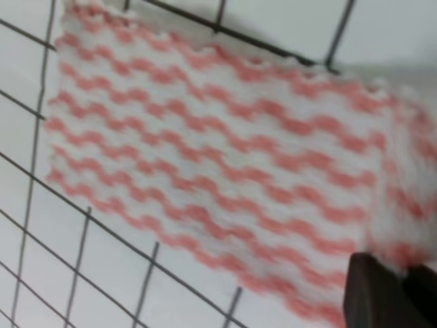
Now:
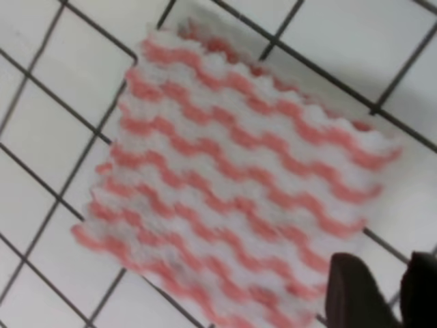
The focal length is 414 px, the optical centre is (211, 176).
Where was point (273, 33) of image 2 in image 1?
out of view
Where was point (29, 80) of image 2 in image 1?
out of view
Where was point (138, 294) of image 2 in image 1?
[110, 241]
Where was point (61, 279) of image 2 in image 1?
[58, 240]
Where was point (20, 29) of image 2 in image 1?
out of view
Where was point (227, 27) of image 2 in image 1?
out of view
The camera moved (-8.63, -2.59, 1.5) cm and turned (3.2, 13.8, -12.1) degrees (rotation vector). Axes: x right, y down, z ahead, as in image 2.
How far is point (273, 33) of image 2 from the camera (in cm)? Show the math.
In image 1: out of view, so can't triangulate
Depth ≈ 17.2 cm
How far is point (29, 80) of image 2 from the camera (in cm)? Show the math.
In image 1: out of view, so can't triangulate
Depth ≈ 20.7 cm
